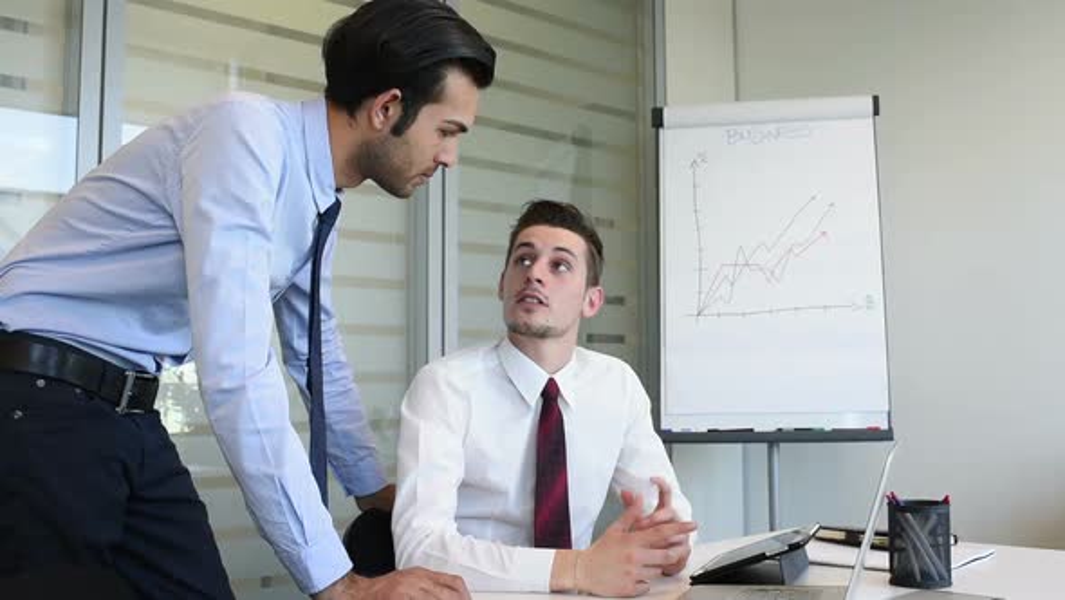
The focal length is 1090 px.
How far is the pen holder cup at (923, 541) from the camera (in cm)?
161.8
